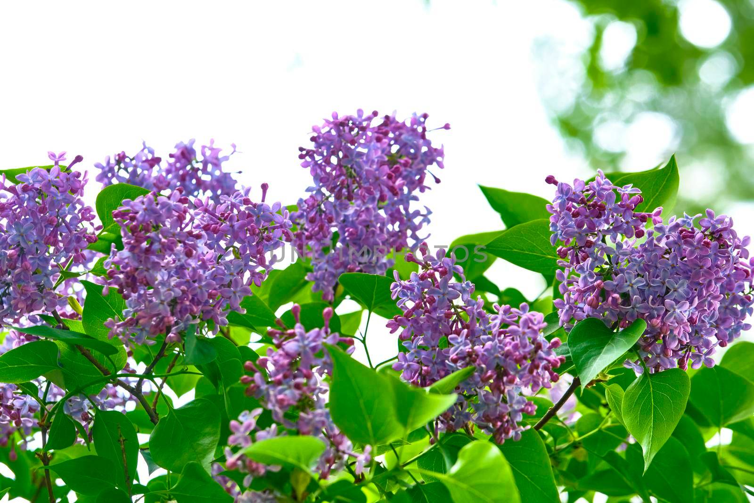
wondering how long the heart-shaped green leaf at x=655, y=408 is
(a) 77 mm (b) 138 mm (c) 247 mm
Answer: a
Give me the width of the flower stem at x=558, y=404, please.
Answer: 5 mm
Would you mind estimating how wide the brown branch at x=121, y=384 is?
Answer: 5 mm
